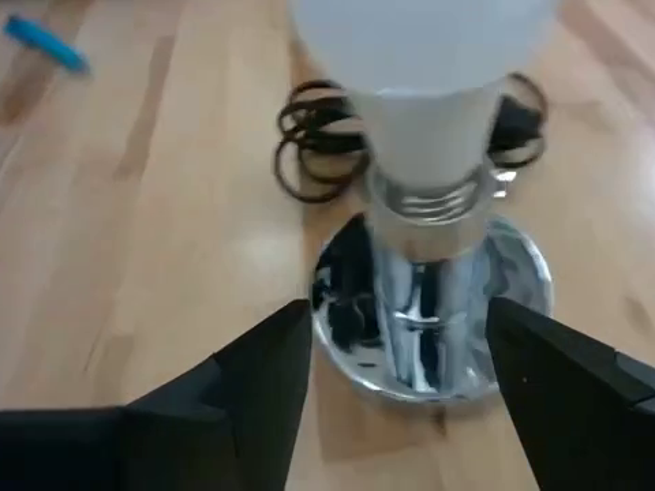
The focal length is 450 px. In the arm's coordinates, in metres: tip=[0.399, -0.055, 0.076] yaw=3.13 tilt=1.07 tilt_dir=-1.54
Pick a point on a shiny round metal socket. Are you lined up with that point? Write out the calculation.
Shiny round metal socket: at (415, 314)
Spot straight below the gripper: (419, 425)
Offset right in the picture: about 0.001 m
Offset up in the picture: about 0.032 m
Picture right, in the arm's axes = (cos(yaw), sin(yaw)) = (cos(3.13), sin(3.13)) = (-1.000, 0.012)
Picture up, in the arm's axes = (-sin(yaw), cos(yaw)) = (-0.012, -1.000)
Move = offset right * picture right + offset up * picture up = 0.001 * (-1.000, 0.012) + 0.032 * (-0.012, -1.000) = (-0.001, -0.032) m
Goal = tip + move = (0.399, -0.055) + (-0.001, -0.032) = (0.398, -0.087) m
Distance to move = sqrt((-0.001)^2 + (-0.032)^2) = 0.032 m
Lined up (within 0.02 m)? 0.032 >= 0.02, so no
